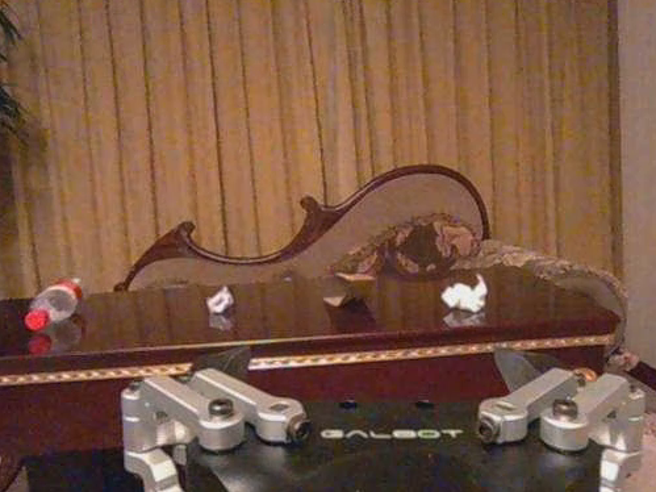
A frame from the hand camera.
| breadth of the bottle at <55, 303> | 65 mm. |
| camera-to-bottle at <55, 303> distance | 929 mm. |
